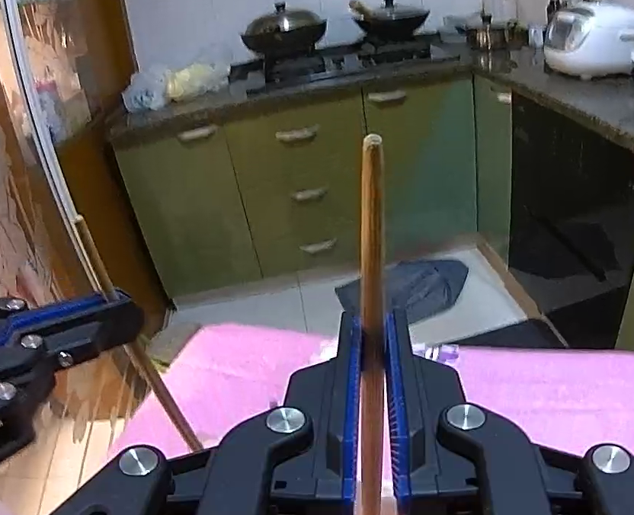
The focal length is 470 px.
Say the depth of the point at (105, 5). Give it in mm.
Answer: It's 1545 millimeters away.
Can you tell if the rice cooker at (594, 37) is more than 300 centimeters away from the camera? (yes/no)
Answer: No
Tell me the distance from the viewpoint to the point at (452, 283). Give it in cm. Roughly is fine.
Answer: Looks like 174 centimeters.
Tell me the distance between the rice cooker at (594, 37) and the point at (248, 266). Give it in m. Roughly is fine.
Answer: Just about 1.42 meters.
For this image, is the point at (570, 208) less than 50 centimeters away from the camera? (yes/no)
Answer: No
